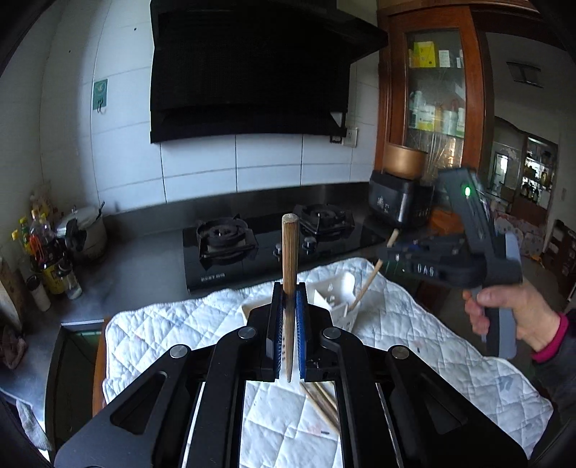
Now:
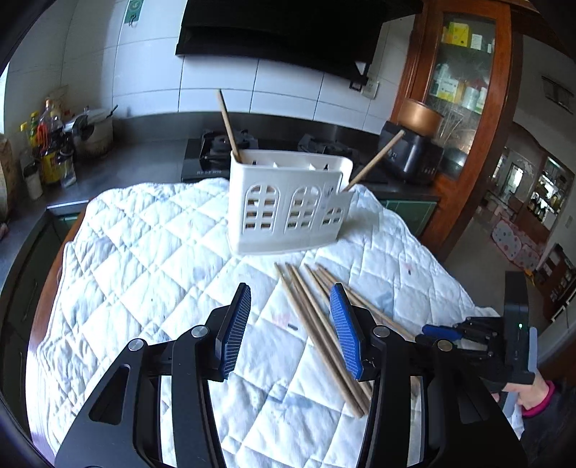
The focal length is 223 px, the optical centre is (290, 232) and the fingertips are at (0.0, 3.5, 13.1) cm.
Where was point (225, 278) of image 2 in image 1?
[260, 404]
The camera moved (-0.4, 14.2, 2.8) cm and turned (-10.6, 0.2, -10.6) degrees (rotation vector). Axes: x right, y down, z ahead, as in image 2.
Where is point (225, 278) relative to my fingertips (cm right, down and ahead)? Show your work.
In image 1: (260, 404)
Lens distortion: too large to triangulate
Depth ≈ 28.7 cm
Right of the camera ≈ -8.9 cm
Down from the camera ≈ 6.1 cm
From the fingertips = (right, down, depth) - fingertips = (-8.9, 6.1, 28.7) - (0.0, 3.5, 13.1) = (-8.9, 2.6, 15.6) cm
Between the fingers? no
